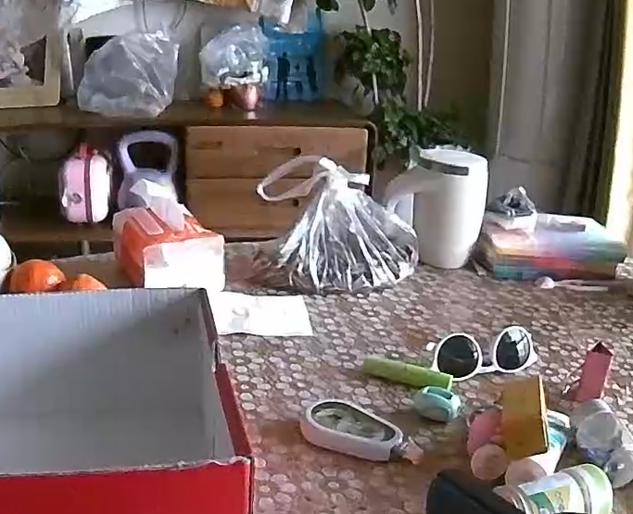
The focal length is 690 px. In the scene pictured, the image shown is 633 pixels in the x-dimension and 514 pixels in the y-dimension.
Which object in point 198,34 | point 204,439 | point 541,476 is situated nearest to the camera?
point 541,476

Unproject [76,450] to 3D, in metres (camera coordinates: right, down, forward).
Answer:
(-0.170, 0.139, 0.463)

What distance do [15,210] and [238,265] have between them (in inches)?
54.85

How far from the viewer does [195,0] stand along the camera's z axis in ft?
6.294

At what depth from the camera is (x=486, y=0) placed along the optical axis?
1956mm

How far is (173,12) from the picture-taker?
6.283 ft

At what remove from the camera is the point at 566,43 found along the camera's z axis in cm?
176.8

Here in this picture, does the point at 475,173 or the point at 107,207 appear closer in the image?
the point at 475,173

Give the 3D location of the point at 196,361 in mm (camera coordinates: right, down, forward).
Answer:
(-89, 78, 509)

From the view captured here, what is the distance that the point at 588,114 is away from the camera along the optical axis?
5.812 ft

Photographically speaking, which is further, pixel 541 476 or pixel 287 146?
pixel 287 146

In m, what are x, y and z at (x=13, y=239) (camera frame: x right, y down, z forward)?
(-0.847, -0.059, 1.830)

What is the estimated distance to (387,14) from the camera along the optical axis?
195.5cm

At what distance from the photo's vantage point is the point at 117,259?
0.797m

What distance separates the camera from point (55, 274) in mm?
668

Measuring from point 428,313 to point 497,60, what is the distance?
1422 millimetres

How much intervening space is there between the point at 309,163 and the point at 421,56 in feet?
4.237

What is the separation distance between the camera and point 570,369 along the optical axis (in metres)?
0.643

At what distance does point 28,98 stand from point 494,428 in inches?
73.09

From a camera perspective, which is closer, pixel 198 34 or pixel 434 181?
pixel 434 181

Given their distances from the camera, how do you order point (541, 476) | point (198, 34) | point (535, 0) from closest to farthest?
point (541, 476) < point (535, 0) < point (198, 34)

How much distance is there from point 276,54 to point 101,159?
0.622 metres

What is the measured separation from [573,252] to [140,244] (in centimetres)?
53.0
